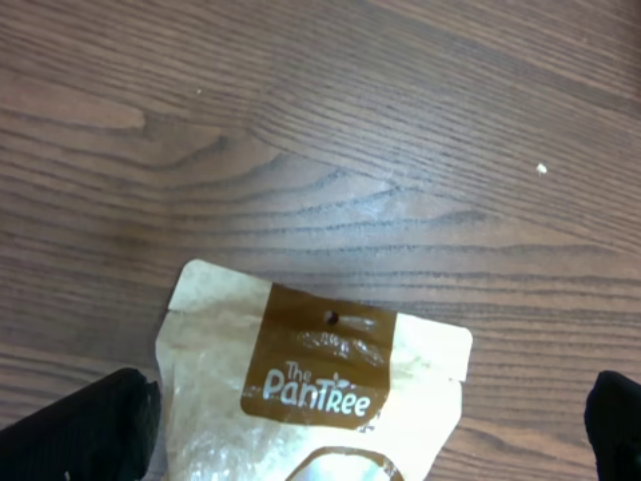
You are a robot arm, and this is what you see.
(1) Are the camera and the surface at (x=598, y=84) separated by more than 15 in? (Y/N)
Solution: N
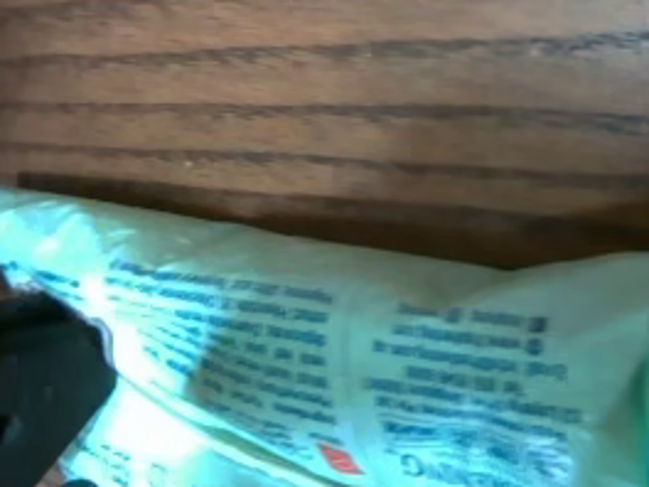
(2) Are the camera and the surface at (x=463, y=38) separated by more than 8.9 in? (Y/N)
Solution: N
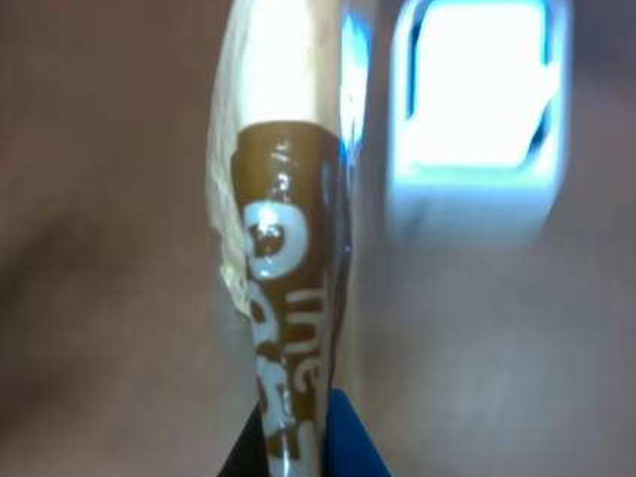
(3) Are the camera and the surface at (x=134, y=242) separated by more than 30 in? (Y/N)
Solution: N
